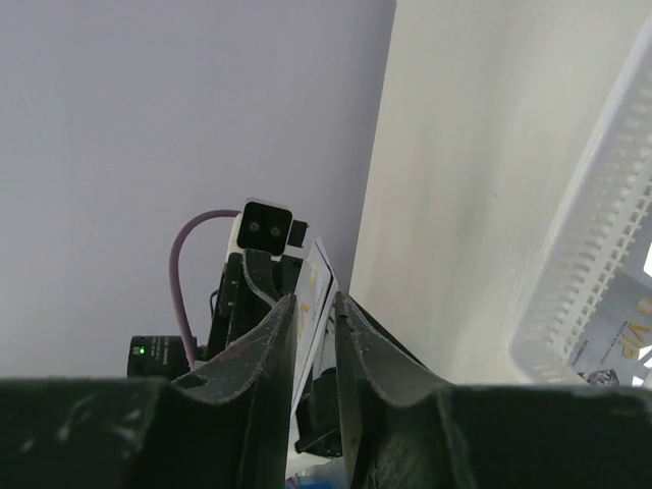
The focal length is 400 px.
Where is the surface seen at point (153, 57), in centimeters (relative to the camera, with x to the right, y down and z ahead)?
(-25.5, -28.1, 58.4)

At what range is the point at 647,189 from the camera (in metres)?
0.269

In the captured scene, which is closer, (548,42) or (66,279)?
(548,42)

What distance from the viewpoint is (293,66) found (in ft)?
2.145

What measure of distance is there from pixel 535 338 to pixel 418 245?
21.9 centimetres

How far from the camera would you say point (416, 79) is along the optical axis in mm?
552

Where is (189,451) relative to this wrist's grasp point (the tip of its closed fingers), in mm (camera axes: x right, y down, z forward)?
(-11, 1, -107)

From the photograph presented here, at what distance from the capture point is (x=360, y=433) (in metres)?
0.075

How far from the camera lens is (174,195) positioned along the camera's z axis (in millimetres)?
647

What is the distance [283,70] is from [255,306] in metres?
0.500

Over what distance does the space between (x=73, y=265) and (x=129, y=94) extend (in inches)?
11.03

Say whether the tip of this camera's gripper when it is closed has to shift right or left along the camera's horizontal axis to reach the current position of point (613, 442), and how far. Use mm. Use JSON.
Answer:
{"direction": "right", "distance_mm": 26}

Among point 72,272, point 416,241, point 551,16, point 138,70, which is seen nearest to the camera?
point 551,16

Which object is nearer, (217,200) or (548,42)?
(548,42)

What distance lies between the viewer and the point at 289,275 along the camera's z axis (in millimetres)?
285

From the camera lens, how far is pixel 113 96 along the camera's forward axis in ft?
1.904

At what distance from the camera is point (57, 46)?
0.543m

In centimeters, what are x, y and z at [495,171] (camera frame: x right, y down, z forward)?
(17.3, -7.8, 40.5)

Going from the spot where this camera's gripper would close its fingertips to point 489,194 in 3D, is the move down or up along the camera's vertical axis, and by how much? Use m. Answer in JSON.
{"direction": "up", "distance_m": 0.076}

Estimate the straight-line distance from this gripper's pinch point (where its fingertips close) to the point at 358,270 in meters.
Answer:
0.545

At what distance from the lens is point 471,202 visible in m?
0.437

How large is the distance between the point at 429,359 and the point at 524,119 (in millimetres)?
288

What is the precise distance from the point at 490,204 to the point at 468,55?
18.2 cm

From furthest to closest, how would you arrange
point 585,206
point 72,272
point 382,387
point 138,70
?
point 72,272 → point 138,70 → point 585,206 → point 382,387

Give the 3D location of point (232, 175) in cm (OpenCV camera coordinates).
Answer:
(-15.6, -12.1, 66.8)

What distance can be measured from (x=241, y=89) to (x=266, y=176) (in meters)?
0.145

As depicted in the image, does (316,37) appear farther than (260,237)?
Yes
